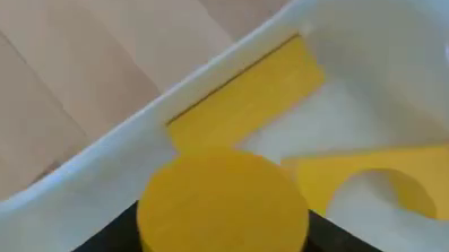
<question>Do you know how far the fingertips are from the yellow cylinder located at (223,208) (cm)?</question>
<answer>4.4 cm</answer>
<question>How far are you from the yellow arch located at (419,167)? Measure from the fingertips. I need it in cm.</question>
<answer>10.5 cm</answer>
